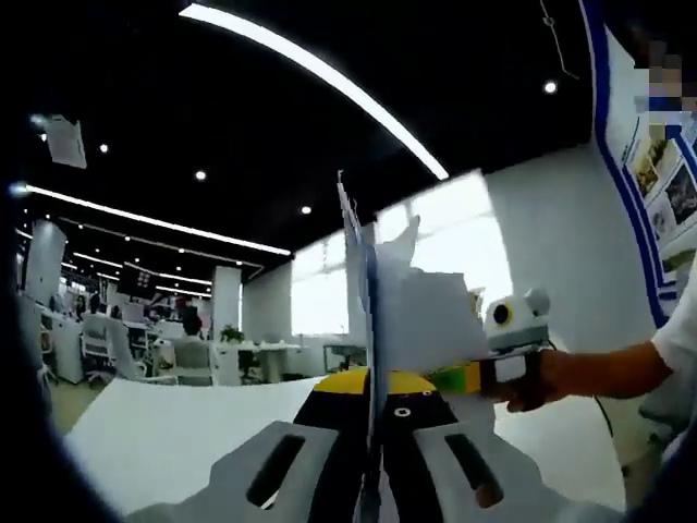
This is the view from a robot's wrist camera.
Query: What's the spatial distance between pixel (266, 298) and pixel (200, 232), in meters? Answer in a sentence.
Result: I get 2.99 m.
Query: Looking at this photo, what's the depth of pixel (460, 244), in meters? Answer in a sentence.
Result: It's roughly 2.54 m from the lens.
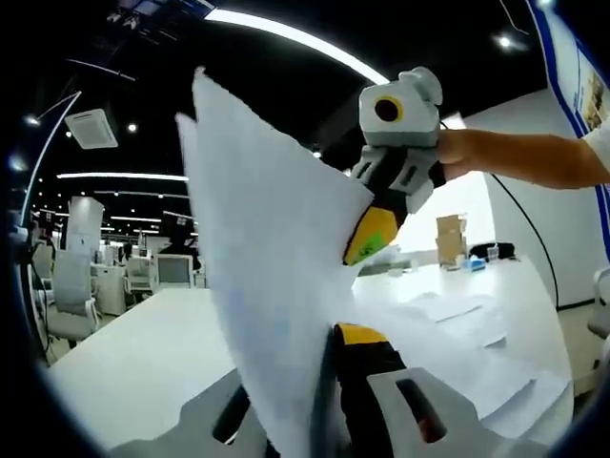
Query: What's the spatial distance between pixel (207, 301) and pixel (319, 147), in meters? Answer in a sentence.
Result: I get 3.38 m.
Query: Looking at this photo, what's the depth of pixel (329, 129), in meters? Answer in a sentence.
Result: It's roughly 2.97 m from the lens.
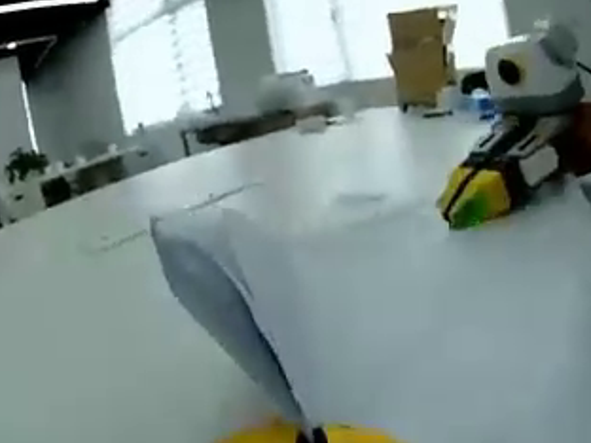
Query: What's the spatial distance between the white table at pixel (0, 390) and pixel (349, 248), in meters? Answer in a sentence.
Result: I get 0.25 m.
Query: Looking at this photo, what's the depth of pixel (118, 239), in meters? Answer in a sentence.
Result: It's roughly 0.44 m from the lens.
